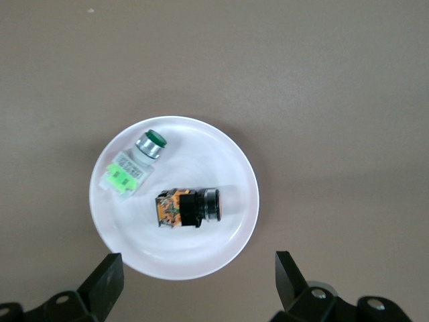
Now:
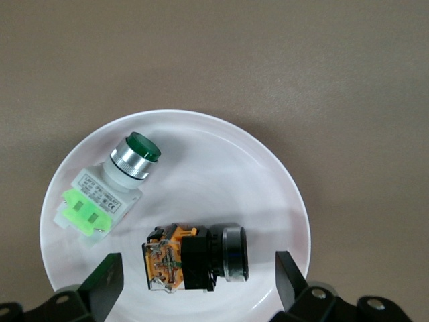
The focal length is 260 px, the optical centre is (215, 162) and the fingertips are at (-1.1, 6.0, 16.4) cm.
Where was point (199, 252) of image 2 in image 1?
[190, 202]
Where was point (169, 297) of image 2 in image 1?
[171, 233]
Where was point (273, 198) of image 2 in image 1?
[237, 174]
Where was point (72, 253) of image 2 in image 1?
[109, 207]
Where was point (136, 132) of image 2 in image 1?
[151, 129]
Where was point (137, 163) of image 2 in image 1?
[152, 148]
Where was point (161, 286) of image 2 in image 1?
[166, 224]
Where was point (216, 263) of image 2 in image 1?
[201, 209]
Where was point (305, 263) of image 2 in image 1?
[255, 215]
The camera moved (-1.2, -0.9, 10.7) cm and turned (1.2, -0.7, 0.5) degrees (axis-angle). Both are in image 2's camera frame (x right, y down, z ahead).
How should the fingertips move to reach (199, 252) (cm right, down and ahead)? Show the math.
Same point in image 1: (190, 202)
Lens distortion: small
With the camera's turn undone = (190, 202) rotated by (-1.2, 0.7, -0.5) degrees = (193, 208)
Shift in y = 208 - 252 = -44 px
Pixels from centre = 208 - 162 = 46 px
Depth = (focal length × move down - pixels from centre × move ahead) / shift = (260 × (-0.9) - 46 × 10.7) / (-44) = (-234 - 492.2) / (-44) = -726.2 / (-44) = 16.5 cm
Right of the camera = (x - centre x) × depth / focal length = (199 - 215) × 16.5 / 260 = -1.0 cm
Down from the camera = (y - centre y) × depth / focal length = (252 - 162) × 16.5 / 260 = 5.7 cm
From the fingertips = (right, down, depth) - fingertips = (-1.0, 5.7, 16.5) - (-1.1, 6.0, 16.4) = (0.1, -0.3, 0.1) cm
Would closing now pinch that exact spot? yes
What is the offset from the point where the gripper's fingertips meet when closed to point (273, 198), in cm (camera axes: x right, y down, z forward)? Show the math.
Same point in image 1: (237, 174)
Lens distortion: small
With the camera's turn undone = (237, 174) rotated by (-1.2, 0.7, -0.5) degrees = (240, 179)
Shift in x = 240 - 273 = -33 px
Pixels from centre = 240 - 215 = 25 px
Depth = (focal length × move right - pixels from centre × move ahead) / shift = (260 × (-1.2) - 25 × 10.7) / (-33) = (-312 - 267.5) / (-33) = -579.5 / (-33) = 17.6 cm
Right of the camera = (x - centre x) × depth / focal length = (273 - 215) × 17.6 / 260 = 3.9 cm
Down from the camera = (y - centre y) × depth / focal length = (198 - 162) × 17.6 / 260 = 2.4 cm
From the fingertips = (right, down, depth) - fingertips = (3.9, 2.4, 17.6) - (-1.1, 6.0, 16.4) = (5.0, -3.6, 1.2) cm
Would closing now pinch that exact spot? no
